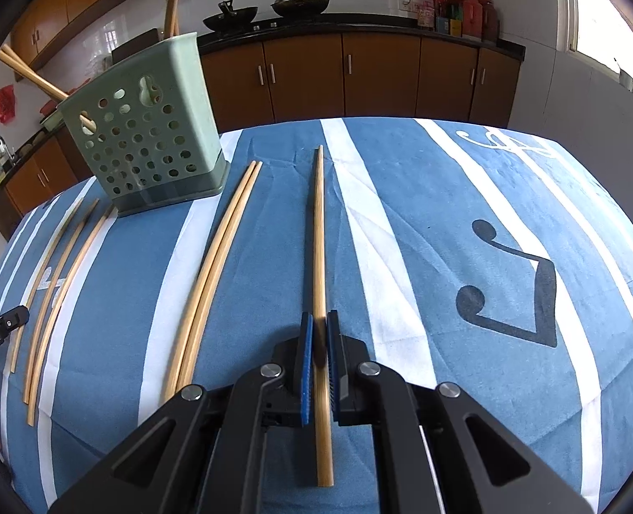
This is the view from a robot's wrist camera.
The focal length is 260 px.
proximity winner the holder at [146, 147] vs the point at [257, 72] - the holder at [146, 147]
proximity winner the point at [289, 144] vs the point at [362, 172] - the point at [362, 172]
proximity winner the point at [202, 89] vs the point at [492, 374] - the point at [492, 374]
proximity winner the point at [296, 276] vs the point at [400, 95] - the point at [296, 276]
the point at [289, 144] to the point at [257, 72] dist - 107 centimetres
